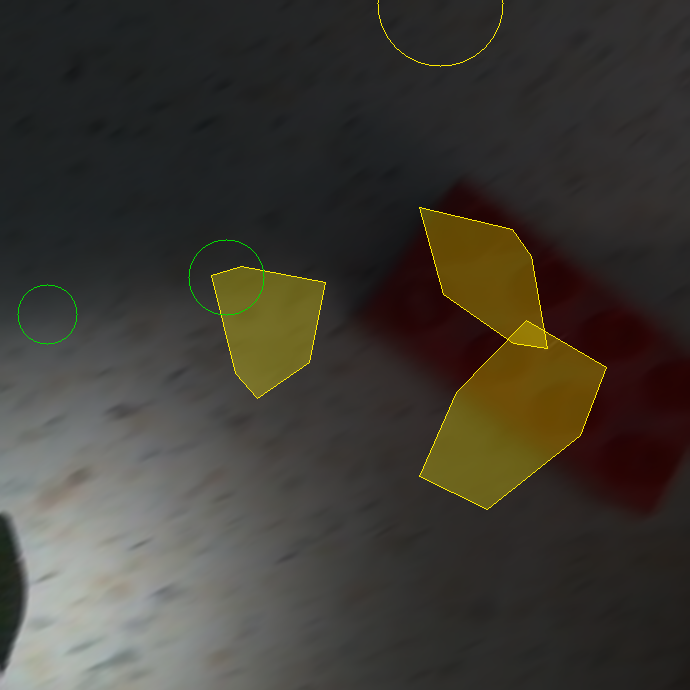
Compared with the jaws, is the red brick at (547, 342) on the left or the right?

Right, I think.

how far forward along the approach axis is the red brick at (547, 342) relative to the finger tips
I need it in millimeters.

Roughly 61 mm ahead of the tips.

